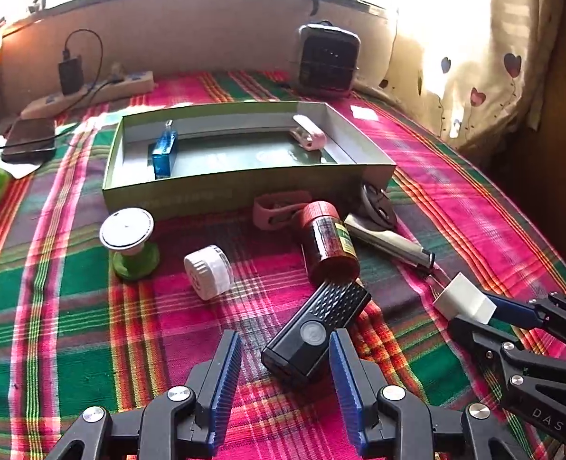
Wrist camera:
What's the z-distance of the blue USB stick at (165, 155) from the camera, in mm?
Approximately 232 mm.
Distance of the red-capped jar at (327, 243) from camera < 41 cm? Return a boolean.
true
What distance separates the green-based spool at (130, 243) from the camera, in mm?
147 mm or so.
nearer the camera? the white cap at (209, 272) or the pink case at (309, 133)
The nearer one is the white cap.
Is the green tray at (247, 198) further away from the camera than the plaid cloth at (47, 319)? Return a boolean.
true
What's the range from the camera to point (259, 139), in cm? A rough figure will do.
Maybe 31 cm.
